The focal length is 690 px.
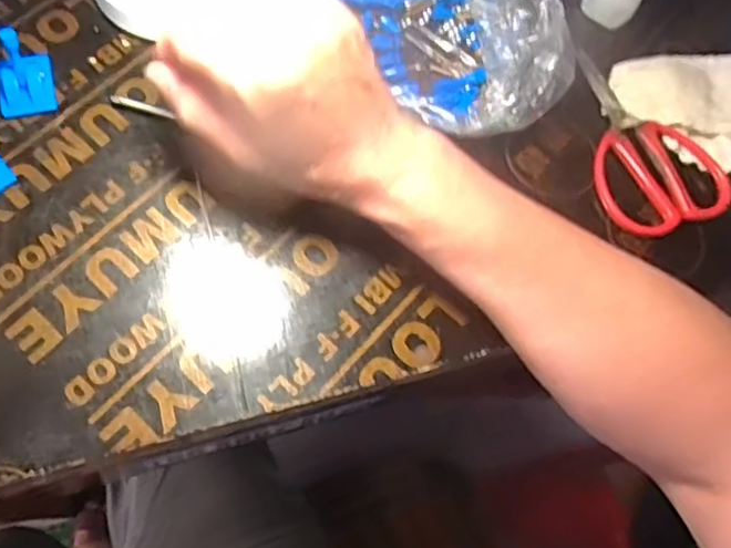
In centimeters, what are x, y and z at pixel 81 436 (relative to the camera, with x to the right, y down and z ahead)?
(-15.5, 8.9, 36.1)

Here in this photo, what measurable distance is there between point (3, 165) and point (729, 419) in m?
0.43

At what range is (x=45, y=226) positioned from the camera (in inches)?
15.77

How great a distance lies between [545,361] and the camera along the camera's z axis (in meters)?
0.39

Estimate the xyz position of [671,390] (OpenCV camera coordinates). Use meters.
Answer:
(0.151, 0.058, 0.366)

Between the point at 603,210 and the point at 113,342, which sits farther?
the point at 603,210

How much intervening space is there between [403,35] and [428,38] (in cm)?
1.8

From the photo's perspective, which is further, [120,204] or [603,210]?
[603,210]

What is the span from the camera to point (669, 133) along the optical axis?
1.615ft

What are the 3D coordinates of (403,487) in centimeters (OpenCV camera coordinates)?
(3.8, 22.8, 75.1)

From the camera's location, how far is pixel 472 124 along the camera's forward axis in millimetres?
452

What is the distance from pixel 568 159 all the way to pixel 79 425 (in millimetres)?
353

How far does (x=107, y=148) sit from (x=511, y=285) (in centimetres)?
26.4

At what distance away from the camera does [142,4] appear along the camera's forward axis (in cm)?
45.0

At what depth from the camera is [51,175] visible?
41.3cm

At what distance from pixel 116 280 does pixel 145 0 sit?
0.20 meters

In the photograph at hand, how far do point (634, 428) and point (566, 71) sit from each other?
228 millimetres

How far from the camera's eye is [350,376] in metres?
0.40

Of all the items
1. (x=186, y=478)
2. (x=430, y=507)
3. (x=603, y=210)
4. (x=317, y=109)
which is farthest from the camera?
(x=430, y=507)

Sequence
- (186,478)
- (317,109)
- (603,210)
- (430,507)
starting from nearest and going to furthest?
(317,109), (603,210), (186,478), (430,507)

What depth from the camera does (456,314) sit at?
1.400 feet

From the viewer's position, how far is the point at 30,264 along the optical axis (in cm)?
39.0

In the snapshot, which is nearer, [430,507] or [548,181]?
[548,181]
